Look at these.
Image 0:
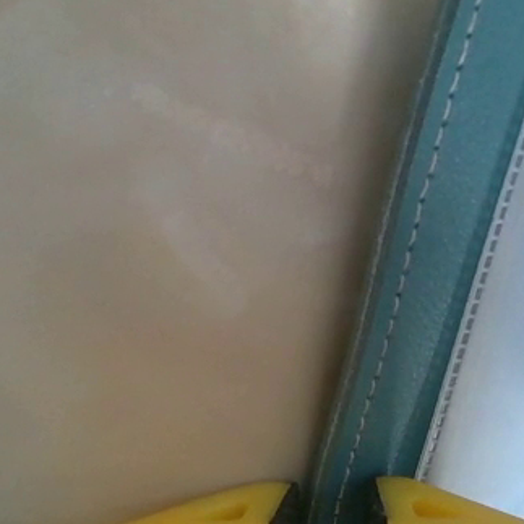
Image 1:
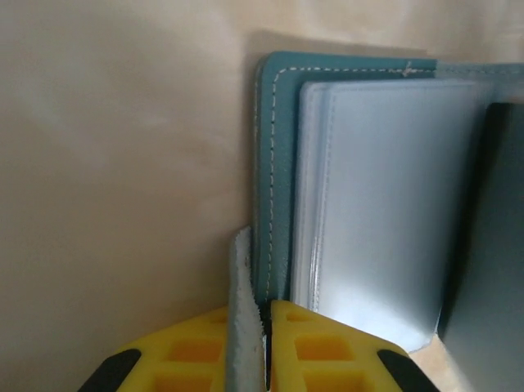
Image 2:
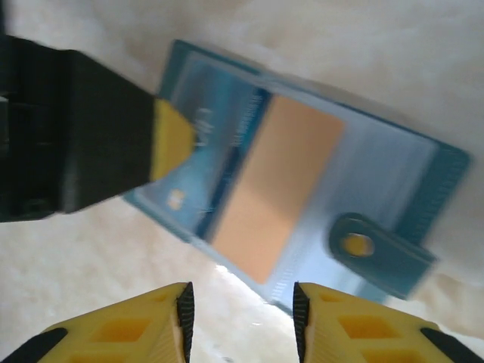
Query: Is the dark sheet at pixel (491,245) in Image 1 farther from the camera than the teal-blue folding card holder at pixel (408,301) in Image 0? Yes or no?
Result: yes
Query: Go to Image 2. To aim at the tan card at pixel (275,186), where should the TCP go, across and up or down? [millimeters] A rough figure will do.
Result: right by 16 mm / up by 10 mm
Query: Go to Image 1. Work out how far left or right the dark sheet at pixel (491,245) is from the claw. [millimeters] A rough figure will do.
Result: right by 75 mm
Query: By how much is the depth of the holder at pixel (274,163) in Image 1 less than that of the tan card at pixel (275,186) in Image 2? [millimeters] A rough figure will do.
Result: 67 mm
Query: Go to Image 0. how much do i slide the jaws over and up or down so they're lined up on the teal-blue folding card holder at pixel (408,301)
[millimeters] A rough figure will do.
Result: right by 10 mm / up by 33 mm
